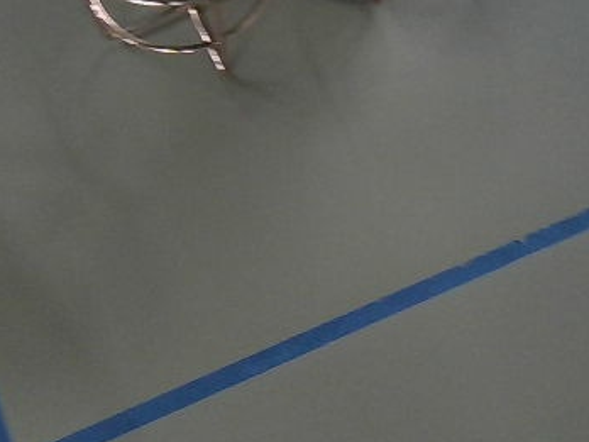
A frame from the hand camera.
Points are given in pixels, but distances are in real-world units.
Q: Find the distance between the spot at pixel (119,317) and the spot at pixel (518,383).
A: 0.195 m
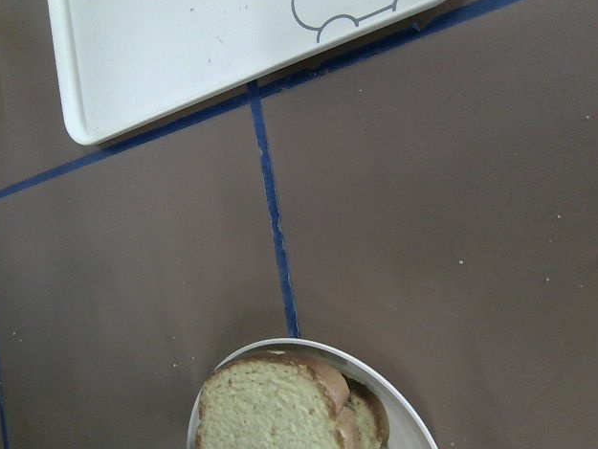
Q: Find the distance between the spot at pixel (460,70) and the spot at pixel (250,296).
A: 0.220 m
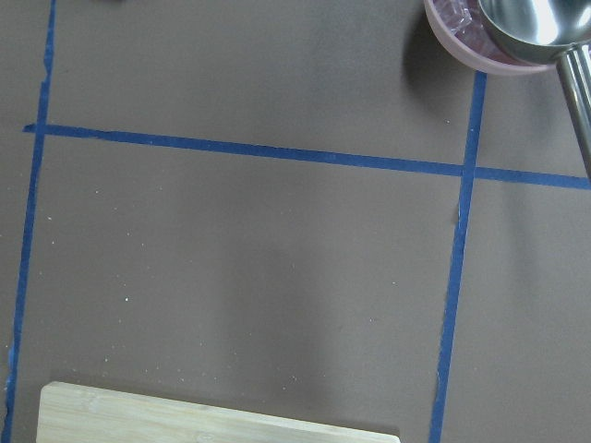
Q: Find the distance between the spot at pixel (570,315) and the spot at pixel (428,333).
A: 0.119 m
